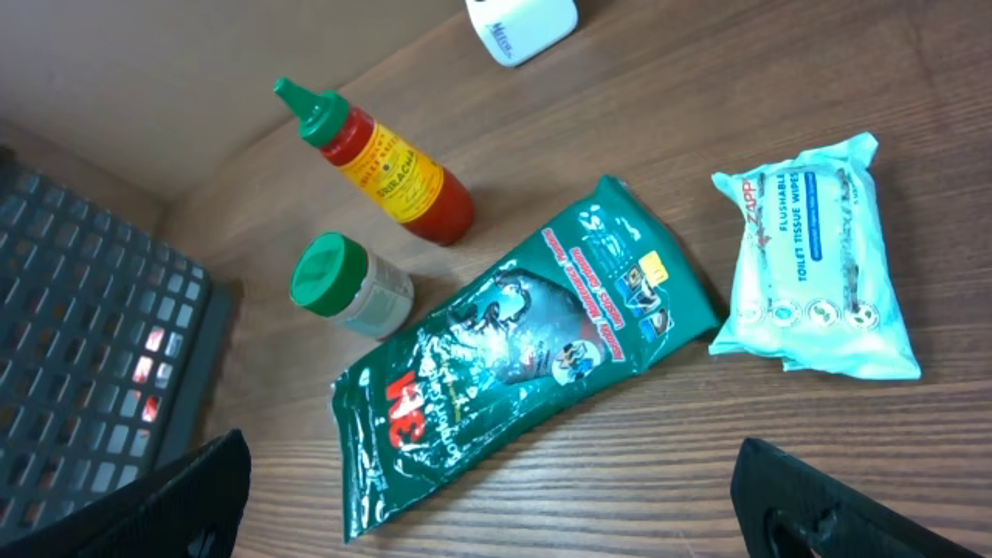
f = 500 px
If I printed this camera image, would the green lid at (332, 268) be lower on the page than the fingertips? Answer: no
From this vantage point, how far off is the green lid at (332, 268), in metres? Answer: 0.380 m
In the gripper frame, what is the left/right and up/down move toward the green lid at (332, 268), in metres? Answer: left by 0.122 m, then down by 0.080 m
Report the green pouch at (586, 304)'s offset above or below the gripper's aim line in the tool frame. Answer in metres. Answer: down by 0.077 m
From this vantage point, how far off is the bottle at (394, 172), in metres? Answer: 0.374 m
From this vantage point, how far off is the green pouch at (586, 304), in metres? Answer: 0.321 m
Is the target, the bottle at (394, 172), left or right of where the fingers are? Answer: left
